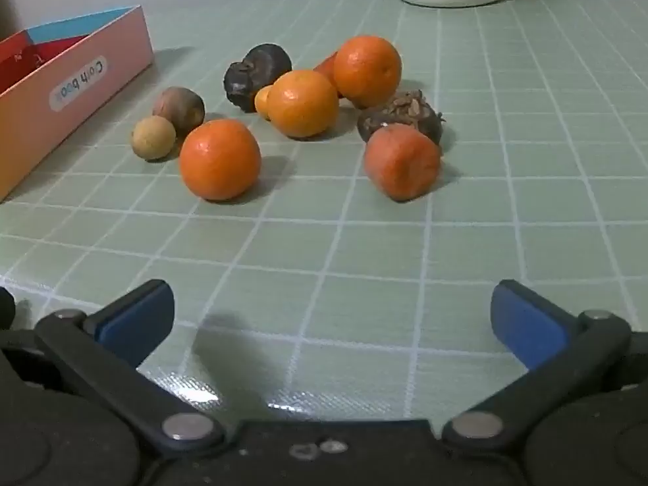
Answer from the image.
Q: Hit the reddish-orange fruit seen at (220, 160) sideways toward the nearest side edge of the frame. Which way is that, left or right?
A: left
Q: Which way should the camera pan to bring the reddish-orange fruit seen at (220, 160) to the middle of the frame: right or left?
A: left
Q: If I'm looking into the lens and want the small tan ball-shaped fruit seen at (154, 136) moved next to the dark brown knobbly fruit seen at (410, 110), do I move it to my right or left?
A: left
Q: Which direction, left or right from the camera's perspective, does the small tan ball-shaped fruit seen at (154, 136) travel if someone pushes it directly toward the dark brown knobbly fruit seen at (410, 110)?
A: right
